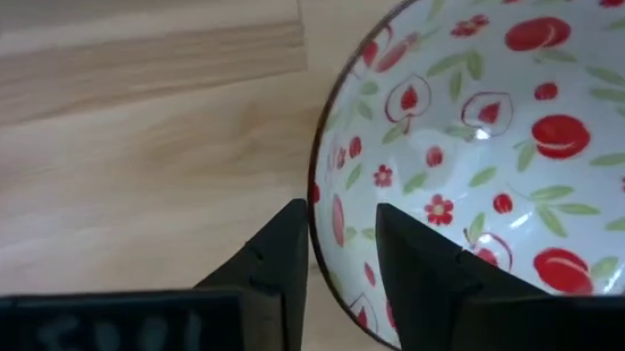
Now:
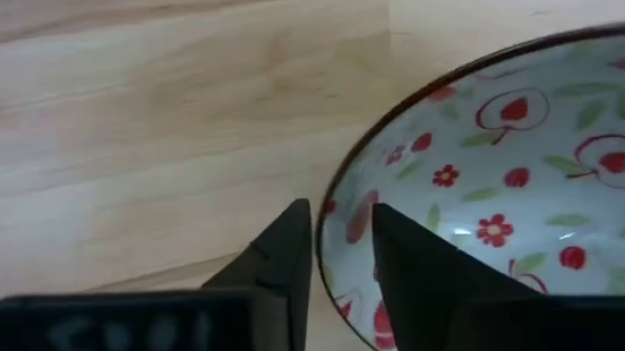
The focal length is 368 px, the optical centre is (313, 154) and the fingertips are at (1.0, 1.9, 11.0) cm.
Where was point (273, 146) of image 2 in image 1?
[247, 197]
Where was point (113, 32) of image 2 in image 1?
[120, 109]
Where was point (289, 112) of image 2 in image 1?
[259, 169]
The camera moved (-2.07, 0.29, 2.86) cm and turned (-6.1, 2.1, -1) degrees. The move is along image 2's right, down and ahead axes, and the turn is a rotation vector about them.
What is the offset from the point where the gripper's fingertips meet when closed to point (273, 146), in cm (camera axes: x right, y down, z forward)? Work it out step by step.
Same point in image 1: (247, 197)
Lens distortion: small
Corrected for the turn = (247, 197) rotated by (6.1, -2.1, 1) degrees = (233, 157)
Parallax in x = 233 − 273 = -40 px
Pixels from centre = 233 − 313 = -80 px
Depth = (focal length × move right − pixels from centre × move ahead) ÷ parallax = (368 × (-2.07) − (-80) × 2.86) ÷ (-40) = (-761.76 − (-228.8)) ÷ (-40) = -532.96 ÷ (-40) = 13.3 cm
Right of the camera = (x − centre x) × depth ÷ focal length = (273 − 313) × 13.3 ÷ 368 = -1.4 cm
Down from the camera = (y − centre y) × depth ÷ focal length = (146 − 154) × 13.3 ÷ 368 = -0.3 cm
Offset = (right, down, depth) − fingertips = (-1.4, -0.3, 13.3) − (1.0, 1.9, 11.0) = (-2.4, -2.2, 2.3) cm
Would the fingertips close on that exact spot? no
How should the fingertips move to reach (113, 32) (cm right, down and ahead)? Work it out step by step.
Same point in image 1: (120, 109)
Lens distortion: small
Corrected for the turn = (120, 109) rotated by (6.1, -2.1, 1) degrees = (100, 64)
Parallax in y = 64 − 32 = 32 px
Pixels from centre = 64 − 154 = -90 px
Depth = (focal length × move down − pixels from centre × move ahead) ÷ parallax = (368 × 0.29 − (-90) × 2.86) ÷ 32 = (106.72 − (-257.4)) ÷ 32 = 364.12 ÷ 32 = 11.4 cm
Right of the camera = (x − centre x) × depth ÷ focal length = (113 − 313) × 11.4 ÷ 368 = -6.2 cm
Down from the camera = (y − centre y) × depth ÷ focal length = (32 − 154) × 11.4 ÷ 368 = -3.8 cm
Offset = (right, down, depth) − fingertips = (-6.2, -3.8, 11.4) − (1.0, 1.9, 11.0) = (-7.2, -5.7, 0.4) cm
Would the fingertips close on that exact spot? no
